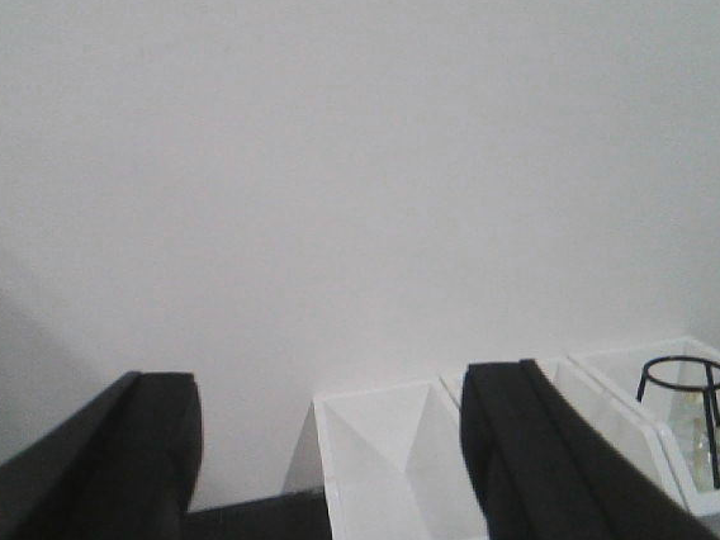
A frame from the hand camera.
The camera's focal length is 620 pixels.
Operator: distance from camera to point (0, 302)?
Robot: About 26.3 inches from the camera.
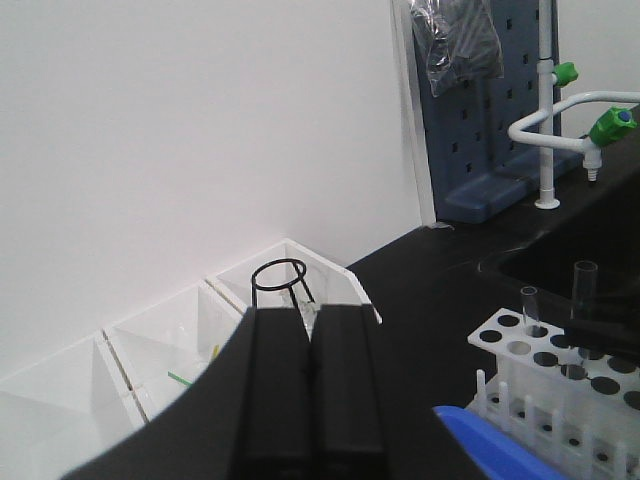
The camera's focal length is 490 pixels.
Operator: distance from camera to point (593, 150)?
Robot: About 28.6 inches from the camera.
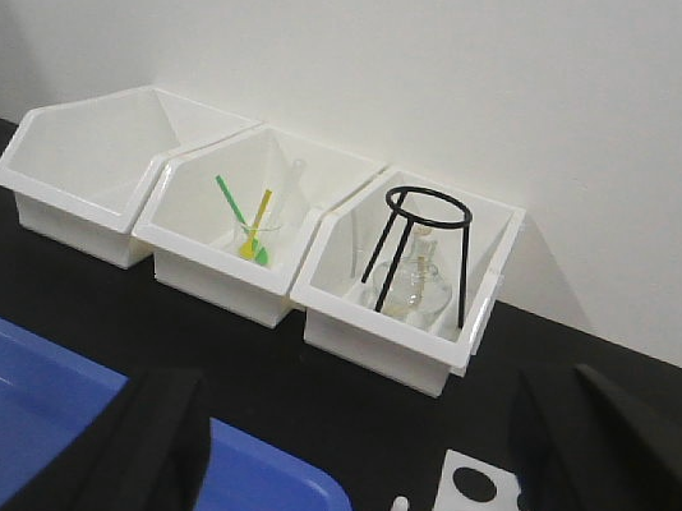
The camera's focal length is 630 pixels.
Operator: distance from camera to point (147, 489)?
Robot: About 3.6 inches from the camera.
